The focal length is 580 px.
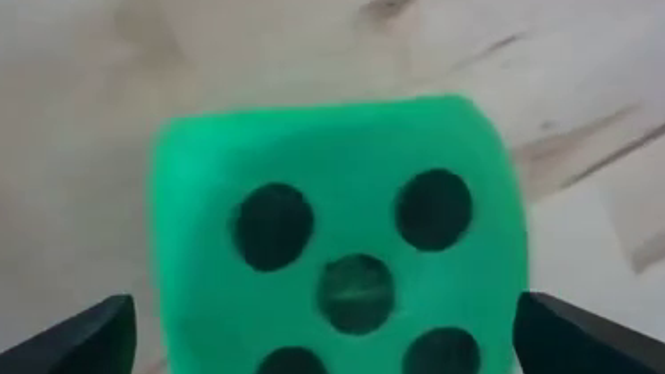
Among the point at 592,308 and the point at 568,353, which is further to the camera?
the point at 592,308

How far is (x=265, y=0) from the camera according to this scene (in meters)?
0.184

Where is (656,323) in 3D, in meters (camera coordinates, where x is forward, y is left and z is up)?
(0.226, -0.122, -0.052)

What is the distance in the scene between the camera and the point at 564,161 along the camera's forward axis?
211 mm

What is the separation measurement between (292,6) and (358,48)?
0.025 metres

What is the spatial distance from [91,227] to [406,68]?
11.5cm

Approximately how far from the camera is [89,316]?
0.298ft

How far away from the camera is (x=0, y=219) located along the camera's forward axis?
0.173 metres

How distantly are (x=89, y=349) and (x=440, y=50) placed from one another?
15.3cm

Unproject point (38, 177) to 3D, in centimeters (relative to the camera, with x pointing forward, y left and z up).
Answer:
(17.4, 9.3, 0.3)

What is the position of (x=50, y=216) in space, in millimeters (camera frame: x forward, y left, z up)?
(176, 90, -9)

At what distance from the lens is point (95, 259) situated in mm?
181

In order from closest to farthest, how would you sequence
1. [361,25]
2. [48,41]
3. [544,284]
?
1. [48,41]
2. [361,25]
3. [544,284]

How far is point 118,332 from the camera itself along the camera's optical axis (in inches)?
3.65

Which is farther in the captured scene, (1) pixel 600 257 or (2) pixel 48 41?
(1) pixel 600 257

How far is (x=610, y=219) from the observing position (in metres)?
0.218

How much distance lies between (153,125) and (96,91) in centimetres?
2.0

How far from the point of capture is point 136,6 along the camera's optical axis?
6.93 inches

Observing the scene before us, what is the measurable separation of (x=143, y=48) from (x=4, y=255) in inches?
3.13

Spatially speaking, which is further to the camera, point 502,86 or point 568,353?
point 502,86

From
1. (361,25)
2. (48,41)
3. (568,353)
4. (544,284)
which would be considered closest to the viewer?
(568,353)

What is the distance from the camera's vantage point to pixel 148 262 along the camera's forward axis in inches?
7.26

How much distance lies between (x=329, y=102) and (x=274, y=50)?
0.96 inches
